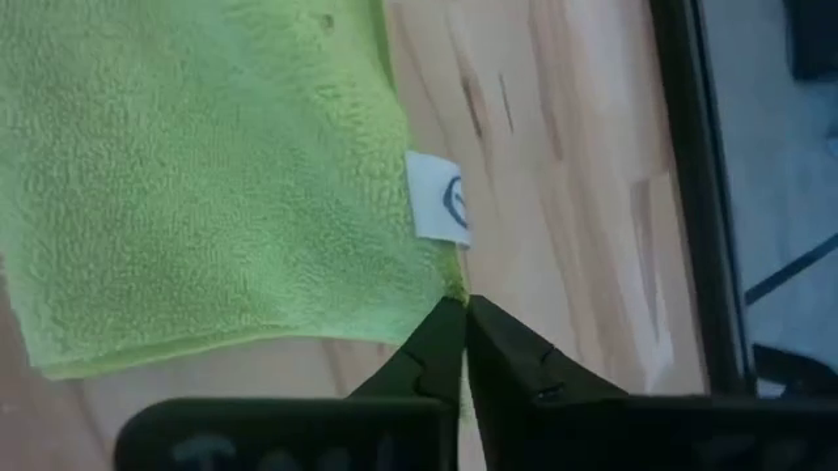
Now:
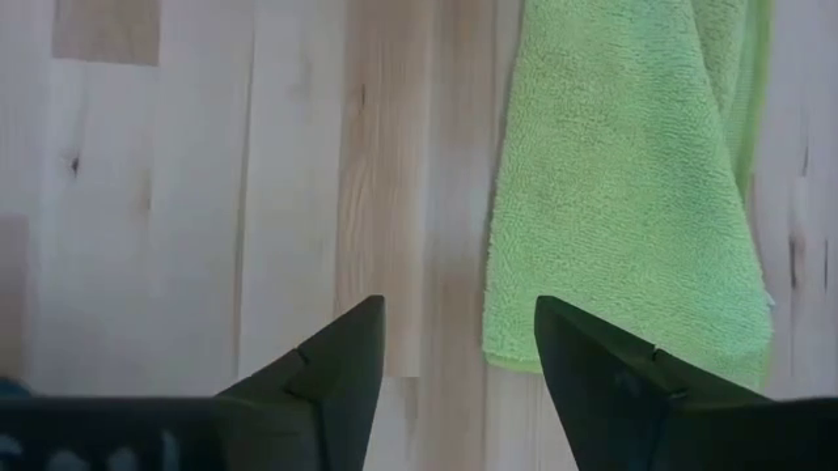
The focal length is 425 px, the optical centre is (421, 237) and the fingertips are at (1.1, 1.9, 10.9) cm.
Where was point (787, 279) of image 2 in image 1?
[471, 129]
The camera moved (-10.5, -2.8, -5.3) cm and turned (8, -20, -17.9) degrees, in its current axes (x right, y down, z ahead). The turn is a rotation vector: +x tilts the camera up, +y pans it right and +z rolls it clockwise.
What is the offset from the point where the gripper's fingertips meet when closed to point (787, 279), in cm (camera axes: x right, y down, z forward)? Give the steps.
In image 1: (471, 129)
Lens distortion: small
Without the rotation = (471, 129) rotated by (-8, 20, 17.9) degrees = (655, 228)
Disparity in x = 655 - 787 = -132 px
Pixels from centre = 655 - 421 = 234 px
Depth = (focal length * move right - pixels from centre * move ahead) / disparity = (425 * (-10.5) - 234 * (-5.3)) / (-132) = (-4462.5 - (-1240.2)) / (-132) = -3222.3 / (-132) = 24.4 cm
Right of the camera ~ 21.3 cm
Down from the camera ~ 2.4 cm
Offset = (right, down, depth) - fingertips = (21.3, 2.4, 24.4) - (1.1, 1.9, 10.9) = (20.2, 0.5, 13.5) cm
Between the fingers? no
